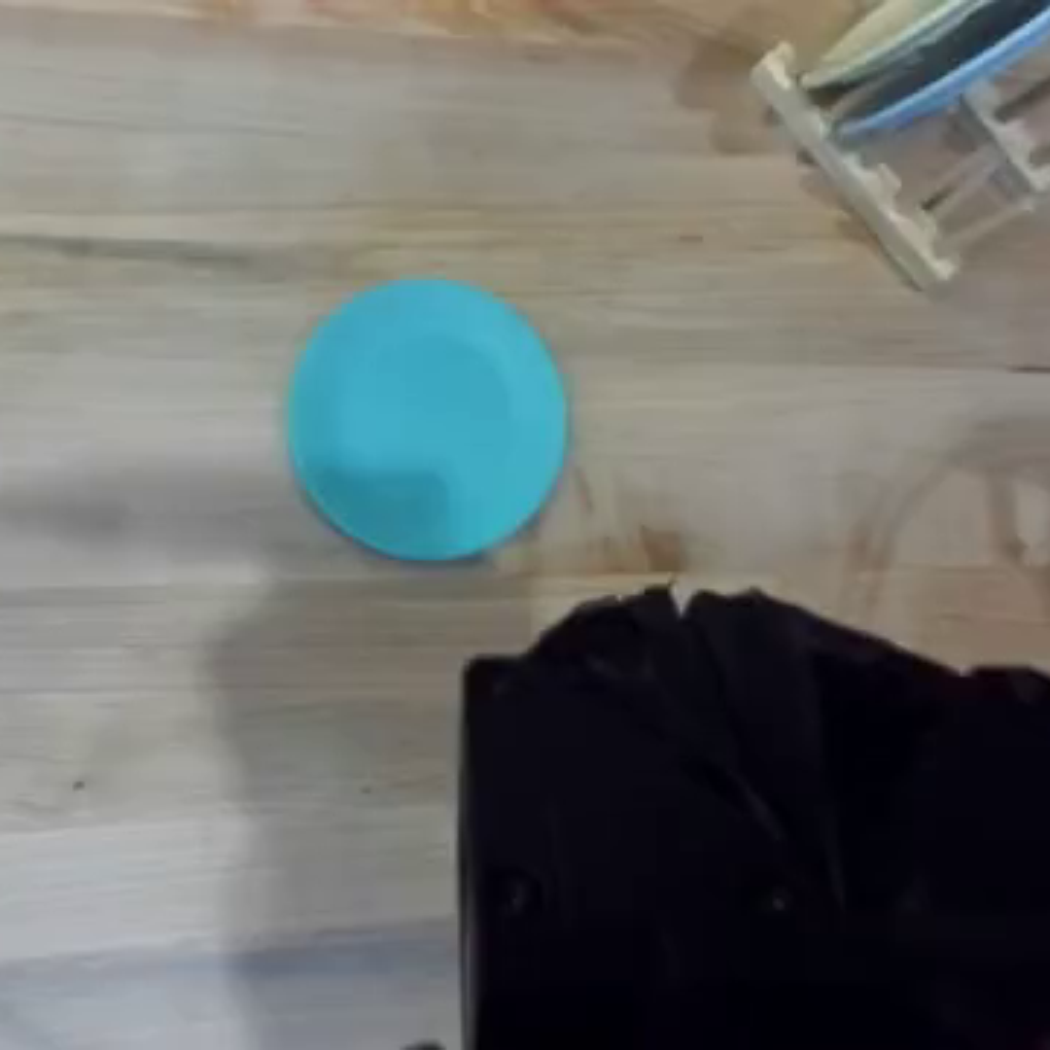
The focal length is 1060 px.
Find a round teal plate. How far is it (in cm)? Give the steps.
Location: (424, 418)
Endpoints: (287, 421), (570, 421)
Apparent span = 570 − 287 = 283 px
Actual span ≈ 11.7 cm
Distance from the camera = focal length × actual span ÷ apparent span = 1060 × 11.7 ÷ 283 = 43.8 cm
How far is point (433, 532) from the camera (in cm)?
43.1
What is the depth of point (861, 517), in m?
0.474
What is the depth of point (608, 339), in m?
0.456
